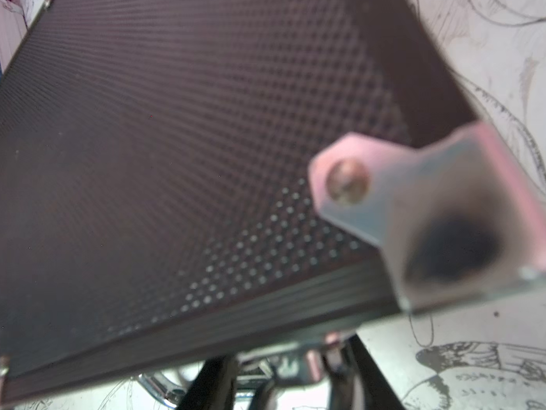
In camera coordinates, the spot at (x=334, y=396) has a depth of 8.0 cm.
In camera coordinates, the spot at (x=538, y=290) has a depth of 9.1 cm.
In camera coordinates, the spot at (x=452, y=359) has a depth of 10.6 cm.
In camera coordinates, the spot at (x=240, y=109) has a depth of 6.1 cm.
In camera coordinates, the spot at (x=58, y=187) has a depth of 11.1 cm.
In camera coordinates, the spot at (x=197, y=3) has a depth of 7.6 cm.
